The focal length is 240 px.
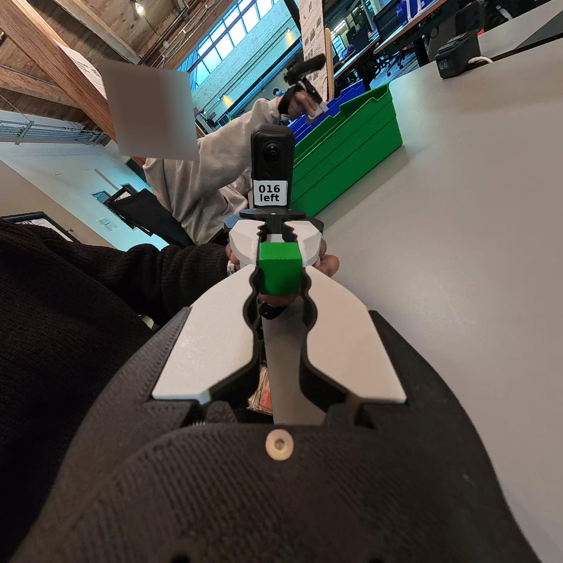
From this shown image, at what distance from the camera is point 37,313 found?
10.05 inches

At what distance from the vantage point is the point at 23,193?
9.747 ft

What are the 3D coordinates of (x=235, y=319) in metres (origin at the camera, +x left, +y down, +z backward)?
(0.017, 0.014, -0.090)

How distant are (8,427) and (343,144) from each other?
0.532 m

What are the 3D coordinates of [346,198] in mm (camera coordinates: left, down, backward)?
(-122, -156, -444)

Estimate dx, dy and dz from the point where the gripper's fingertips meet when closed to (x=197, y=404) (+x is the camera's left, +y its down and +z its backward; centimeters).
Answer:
(2.2, 4.0, 8.3)

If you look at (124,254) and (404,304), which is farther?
(124,254)

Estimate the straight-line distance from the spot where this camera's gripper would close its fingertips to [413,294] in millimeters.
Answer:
138

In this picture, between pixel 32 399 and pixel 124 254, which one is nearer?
pixel 32 399

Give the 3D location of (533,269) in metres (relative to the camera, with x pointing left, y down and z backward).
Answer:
(-0.176, -0.008, -0.164)

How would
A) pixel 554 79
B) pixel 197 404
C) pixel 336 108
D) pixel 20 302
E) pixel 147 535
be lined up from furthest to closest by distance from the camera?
pixel 336 108, pixel 554 79, pixel 20 302, pixel 197 404, pixel 147 535

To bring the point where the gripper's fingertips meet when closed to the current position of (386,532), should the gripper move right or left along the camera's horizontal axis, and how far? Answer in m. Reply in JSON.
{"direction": "right", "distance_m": 0.018}

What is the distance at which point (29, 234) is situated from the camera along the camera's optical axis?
1.006 ft

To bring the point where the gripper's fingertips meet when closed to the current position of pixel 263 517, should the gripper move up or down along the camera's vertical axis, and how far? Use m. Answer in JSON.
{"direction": "down", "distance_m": 0.048}

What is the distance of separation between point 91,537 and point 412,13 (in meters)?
3.201

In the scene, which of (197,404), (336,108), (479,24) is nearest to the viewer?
(197,404)

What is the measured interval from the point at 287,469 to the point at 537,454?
0.142 meters

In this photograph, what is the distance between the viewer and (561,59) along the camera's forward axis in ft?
1.015

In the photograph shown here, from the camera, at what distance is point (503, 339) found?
148mm

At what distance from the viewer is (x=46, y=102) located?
372.7cm

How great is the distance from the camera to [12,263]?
27.1 cm

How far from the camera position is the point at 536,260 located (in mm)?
167

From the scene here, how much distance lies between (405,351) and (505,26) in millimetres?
863

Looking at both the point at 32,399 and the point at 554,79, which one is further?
the point at 554,79

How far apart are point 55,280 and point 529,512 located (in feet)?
1.463

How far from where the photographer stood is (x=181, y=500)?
4.3cm

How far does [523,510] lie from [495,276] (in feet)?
0.455
